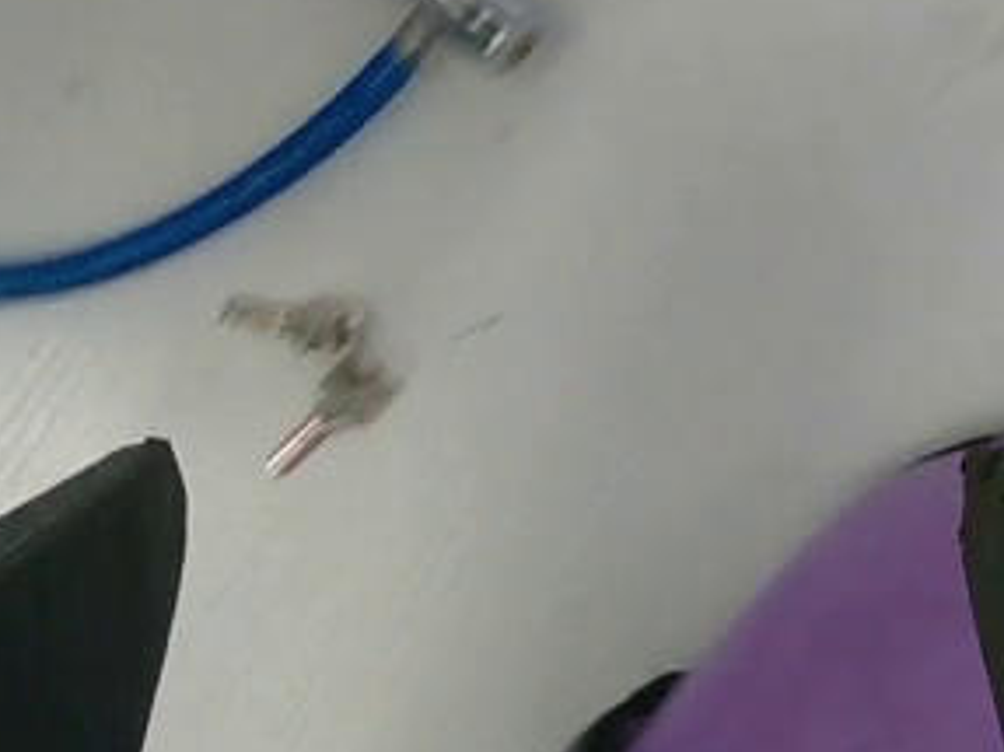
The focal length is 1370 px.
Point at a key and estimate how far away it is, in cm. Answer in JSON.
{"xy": [358, 389], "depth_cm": 39.5}
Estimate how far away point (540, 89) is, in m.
0.41
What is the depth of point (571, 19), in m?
0.41
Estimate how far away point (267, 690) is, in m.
0.39
